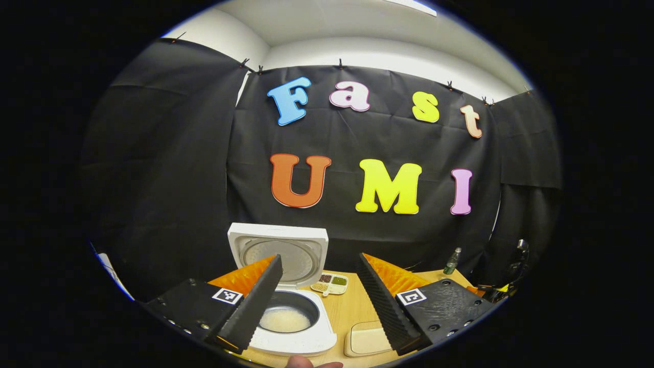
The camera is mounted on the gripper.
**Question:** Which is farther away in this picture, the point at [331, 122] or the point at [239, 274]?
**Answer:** point at [331, 122]

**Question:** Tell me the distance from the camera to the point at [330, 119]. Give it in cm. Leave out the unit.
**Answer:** 76

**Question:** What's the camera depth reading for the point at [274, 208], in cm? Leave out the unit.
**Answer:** 79

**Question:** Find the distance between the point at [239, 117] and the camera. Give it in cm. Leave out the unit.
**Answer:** 75

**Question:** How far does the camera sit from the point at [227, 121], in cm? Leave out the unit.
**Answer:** 70

